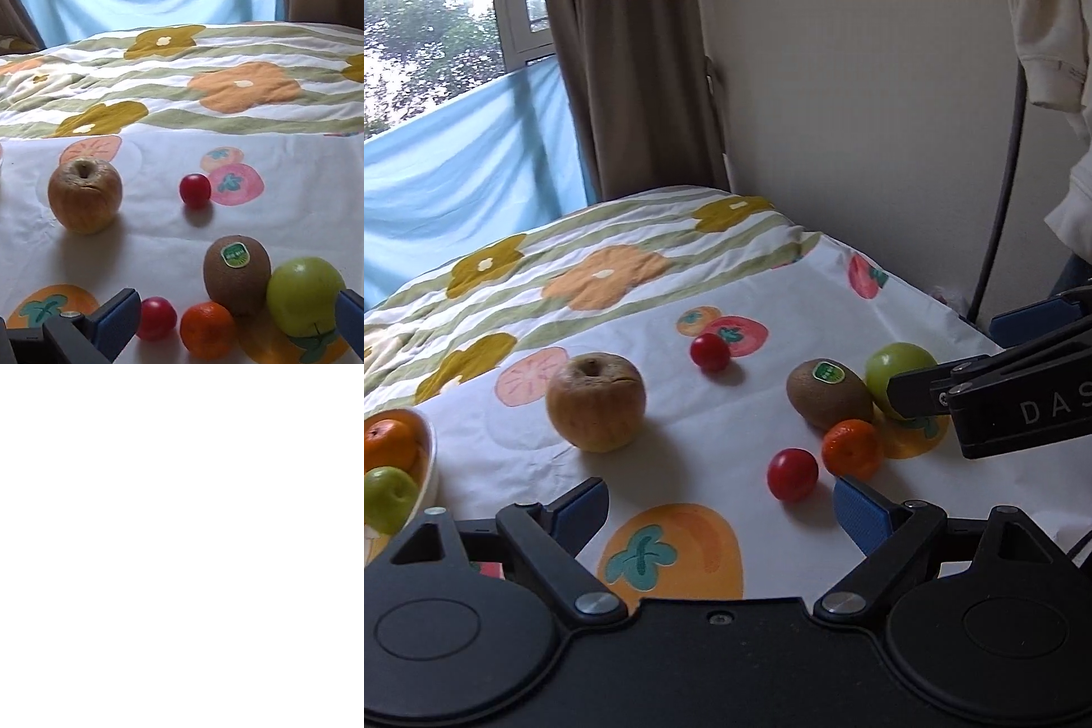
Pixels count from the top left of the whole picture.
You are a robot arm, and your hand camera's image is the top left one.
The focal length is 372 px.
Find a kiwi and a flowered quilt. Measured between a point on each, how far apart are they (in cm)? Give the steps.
Kiwi: at (237, 274), depth ≈ 25.0 cm
Flowered quilt: at (230, 90), depth ≈ 88.6 cm
Gap in the image plane ≈ 33.6 cm
Depth gap = 88.6 − 25.0 = 63.6 cm
Distance = √(gap in the image plane² + depth gap²) = √(33.6² + 63.6²) = 71.9 cm
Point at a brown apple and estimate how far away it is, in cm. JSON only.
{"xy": [84, 195], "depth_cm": 29.6}
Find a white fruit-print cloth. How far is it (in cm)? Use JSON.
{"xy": [155, 243], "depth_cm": 32.0}
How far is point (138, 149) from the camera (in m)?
0.428
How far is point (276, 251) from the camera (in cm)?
30.6
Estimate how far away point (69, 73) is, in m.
1.095
